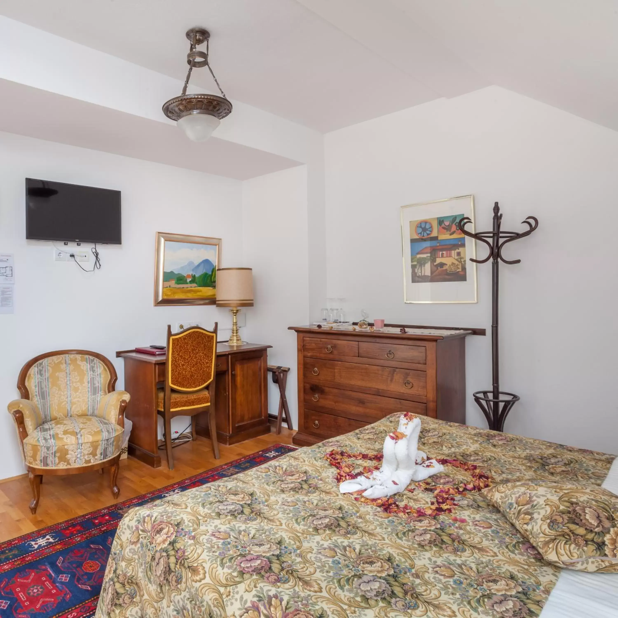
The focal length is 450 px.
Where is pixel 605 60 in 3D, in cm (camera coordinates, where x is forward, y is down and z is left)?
(186, -103, -123)

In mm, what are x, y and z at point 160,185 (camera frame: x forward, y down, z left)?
(4145, -1149, 1380)

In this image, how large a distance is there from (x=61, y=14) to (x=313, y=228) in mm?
2464

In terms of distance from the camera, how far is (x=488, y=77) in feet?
9.25

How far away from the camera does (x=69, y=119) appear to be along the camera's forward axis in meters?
3.06

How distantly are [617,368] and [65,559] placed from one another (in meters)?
3.36

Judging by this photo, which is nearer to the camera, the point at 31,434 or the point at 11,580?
the point at 11,580

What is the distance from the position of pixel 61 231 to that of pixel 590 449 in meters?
4.11

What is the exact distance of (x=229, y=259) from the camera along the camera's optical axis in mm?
4723

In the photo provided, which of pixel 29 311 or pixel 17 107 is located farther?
pixel 29 311

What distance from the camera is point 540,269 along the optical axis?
313 centimetres

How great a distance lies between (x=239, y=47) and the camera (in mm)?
2822

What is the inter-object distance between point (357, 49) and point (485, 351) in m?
2.30

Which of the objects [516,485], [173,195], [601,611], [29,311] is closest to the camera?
[601,611]

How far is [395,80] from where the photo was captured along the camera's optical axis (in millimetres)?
3305

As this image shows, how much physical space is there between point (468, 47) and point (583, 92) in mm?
642

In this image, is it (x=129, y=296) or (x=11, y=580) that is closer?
(x=11, y=580)

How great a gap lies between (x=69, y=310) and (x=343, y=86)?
2.77 metres

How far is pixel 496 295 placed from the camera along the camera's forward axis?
309 centimetres

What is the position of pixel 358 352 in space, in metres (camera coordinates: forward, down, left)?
(3.48, 0.34, -0.39)

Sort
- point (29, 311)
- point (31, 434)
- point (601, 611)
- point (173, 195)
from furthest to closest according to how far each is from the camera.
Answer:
point (173, 195) → point (29, 311) → point (31, 434) → point (601, 611)

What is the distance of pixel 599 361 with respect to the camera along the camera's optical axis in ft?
9.54

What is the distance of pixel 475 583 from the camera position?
1.05 meters
